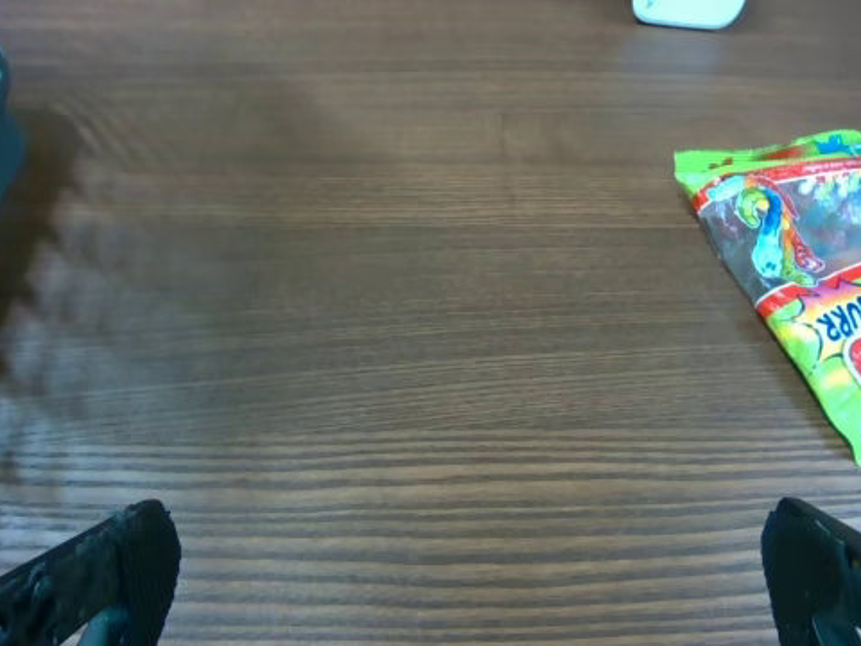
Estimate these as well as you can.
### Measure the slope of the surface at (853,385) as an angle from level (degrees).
19 deg

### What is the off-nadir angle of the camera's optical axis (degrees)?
34 deg

